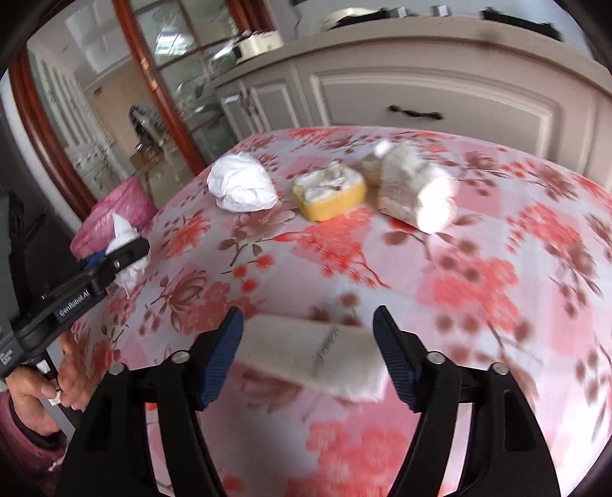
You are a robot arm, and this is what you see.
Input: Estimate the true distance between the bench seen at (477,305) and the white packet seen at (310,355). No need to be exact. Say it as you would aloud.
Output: twelve centimetres
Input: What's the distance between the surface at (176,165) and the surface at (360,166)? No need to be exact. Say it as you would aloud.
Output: two hundred sixty-nine centimetres
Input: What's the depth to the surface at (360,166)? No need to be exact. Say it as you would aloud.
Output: twenty-seven centimetres
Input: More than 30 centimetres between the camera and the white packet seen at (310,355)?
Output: no
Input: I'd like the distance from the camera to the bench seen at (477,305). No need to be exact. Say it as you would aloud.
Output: thirteen centimetres
